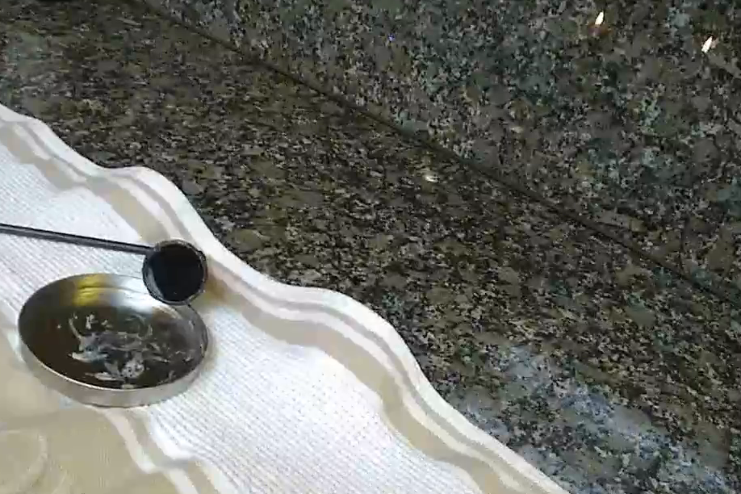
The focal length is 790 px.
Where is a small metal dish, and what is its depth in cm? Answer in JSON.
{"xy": [101, 338], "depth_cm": 34.7}
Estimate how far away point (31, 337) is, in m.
0.33
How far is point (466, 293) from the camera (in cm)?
46.0
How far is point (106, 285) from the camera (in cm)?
37.6
